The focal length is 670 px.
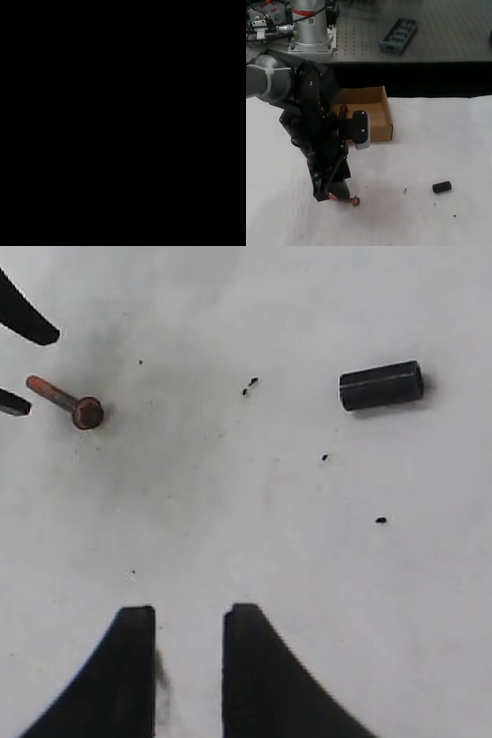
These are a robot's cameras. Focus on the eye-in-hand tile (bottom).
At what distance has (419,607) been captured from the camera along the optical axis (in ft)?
0.96

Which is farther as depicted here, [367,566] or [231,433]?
[231,433]

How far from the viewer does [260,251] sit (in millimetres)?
384

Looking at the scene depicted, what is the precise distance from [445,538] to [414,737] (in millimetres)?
82

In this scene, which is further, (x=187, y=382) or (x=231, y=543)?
(x=187, y=382)

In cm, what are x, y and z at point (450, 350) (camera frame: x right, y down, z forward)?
(9.4, -6.6, 31.9)

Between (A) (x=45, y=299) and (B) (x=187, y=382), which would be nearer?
(B) (x=187, y=382)

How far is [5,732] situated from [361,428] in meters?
0.25

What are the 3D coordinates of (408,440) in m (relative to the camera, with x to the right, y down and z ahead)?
(0.074, -0.023, 0.315)

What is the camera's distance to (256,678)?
9.4cm

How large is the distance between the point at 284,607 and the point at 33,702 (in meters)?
0.16

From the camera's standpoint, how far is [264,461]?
1.128ft

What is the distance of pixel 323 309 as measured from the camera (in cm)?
35.5

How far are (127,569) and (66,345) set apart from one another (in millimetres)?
166

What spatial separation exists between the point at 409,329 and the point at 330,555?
11.5cm

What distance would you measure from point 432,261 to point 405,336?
0.132ft

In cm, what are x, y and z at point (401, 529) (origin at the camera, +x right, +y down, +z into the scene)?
(6.8, 1.6, 30.4)

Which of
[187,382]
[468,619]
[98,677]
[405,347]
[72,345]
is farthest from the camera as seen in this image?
[72,345]

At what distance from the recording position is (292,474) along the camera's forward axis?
335mm

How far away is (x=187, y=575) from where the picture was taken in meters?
0.34

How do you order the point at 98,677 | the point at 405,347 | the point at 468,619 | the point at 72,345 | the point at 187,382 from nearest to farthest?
the point at 98,677, the point at 468,619, the point at 405,347, the point at 187,382, the point at 72,345

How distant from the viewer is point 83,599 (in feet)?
1.21

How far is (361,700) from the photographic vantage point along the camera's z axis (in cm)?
29.1
